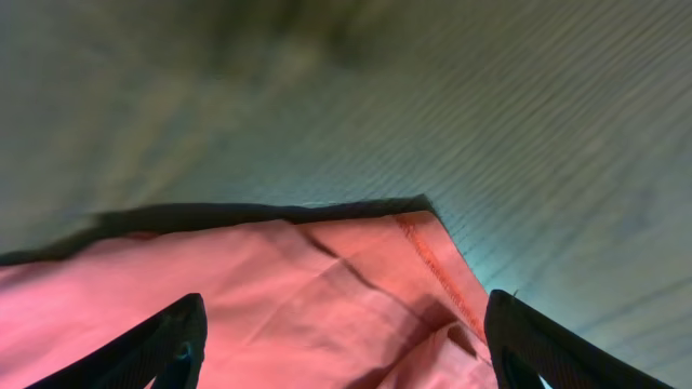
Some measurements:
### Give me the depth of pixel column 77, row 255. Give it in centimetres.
18.8 cm

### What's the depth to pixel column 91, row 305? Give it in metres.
0.196 m

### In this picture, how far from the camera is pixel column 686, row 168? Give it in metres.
0.184 m

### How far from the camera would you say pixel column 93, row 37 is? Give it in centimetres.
15.9 cm

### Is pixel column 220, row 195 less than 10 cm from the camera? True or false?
false

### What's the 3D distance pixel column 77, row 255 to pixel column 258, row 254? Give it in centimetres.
9.8 cm

